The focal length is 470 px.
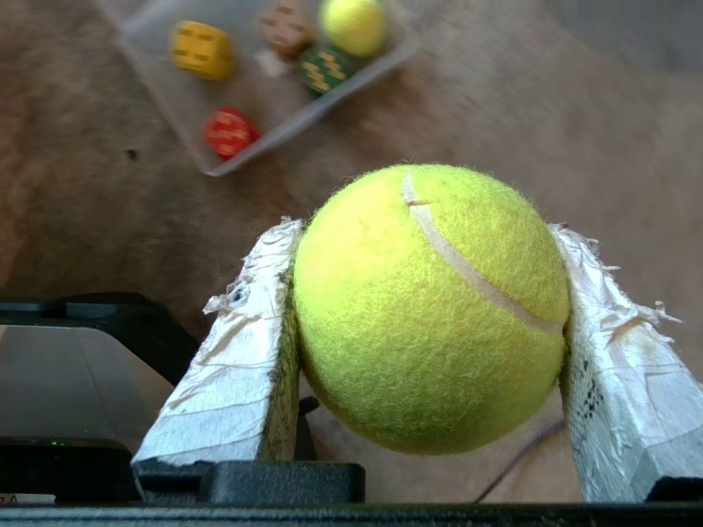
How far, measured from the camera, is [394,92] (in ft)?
1.882

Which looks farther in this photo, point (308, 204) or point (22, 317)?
point (308, 204)

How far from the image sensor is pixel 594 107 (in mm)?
562

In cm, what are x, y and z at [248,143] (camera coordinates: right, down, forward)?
(-11.6, -13.6, 54.6)

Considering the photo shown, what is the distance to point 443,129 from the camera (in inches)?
22.64

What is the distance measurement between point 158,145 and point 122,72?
0.096 m

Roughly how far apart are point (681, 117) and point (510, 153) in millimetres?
221

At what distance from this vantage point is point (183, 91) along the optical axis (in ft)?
1.917

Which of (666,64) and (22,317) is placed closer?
(22,317)

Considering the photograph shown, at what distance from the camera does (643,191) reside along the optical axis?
1.877ft

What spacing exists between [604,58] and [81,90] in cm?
64.5

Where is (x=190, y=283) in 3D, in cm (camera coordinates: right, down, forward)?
(-20.6, 2.6, 62.0)

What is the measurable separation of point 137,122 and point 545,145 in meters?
0.508

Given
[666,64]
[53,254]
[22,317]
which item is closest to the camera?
[22,317]

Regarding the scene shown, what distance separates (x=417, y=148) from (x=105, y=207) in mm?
402

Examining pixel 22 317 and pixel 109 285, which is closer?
pixel 22 317

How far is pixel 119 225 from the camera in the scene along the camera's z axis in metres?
0.618

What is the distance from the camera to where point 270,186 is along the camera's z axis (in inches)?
23.48

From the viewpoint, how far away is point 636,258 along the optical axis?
22.96 inches

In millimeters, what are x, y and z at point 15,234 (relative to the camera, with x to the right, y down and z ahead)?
(-430, -37, 630)

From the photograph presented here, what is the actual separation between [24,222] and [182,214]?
205 mm

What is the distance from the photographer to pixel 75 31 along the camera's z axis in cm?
59.3

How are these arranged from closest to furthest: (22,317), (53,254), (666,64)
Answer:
(22,317) < (666,64) < (53,254)
